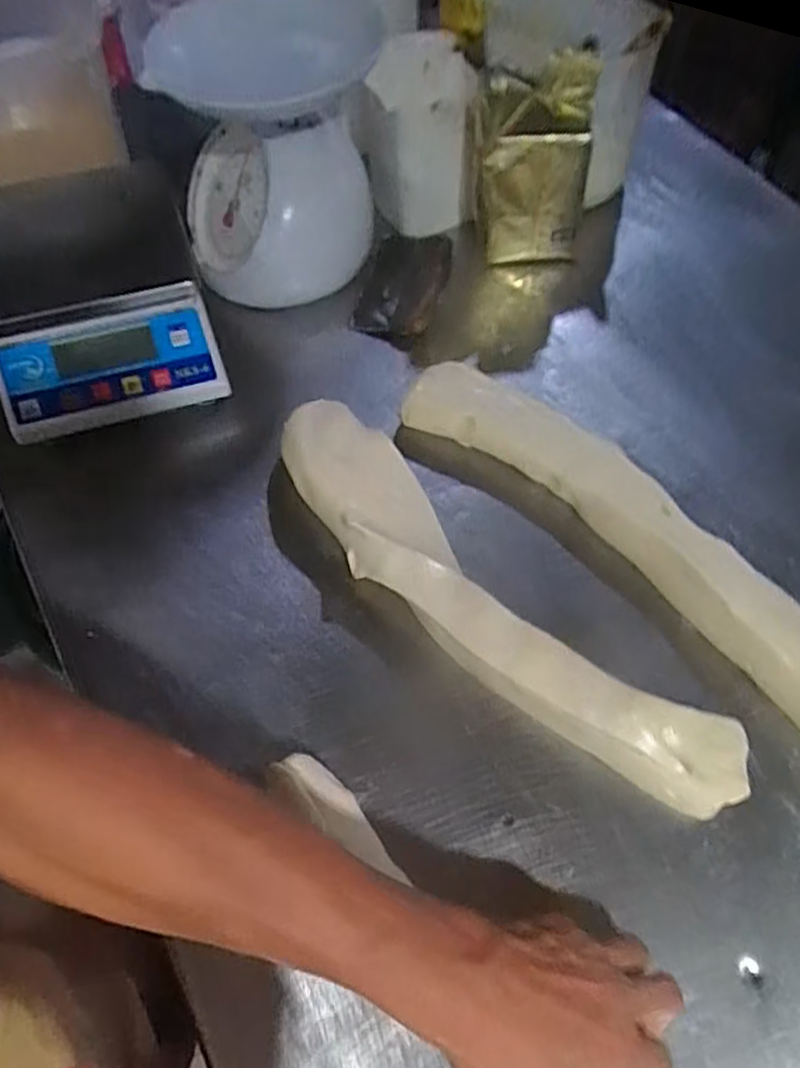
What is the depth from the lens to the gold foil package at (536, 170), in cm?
64.3
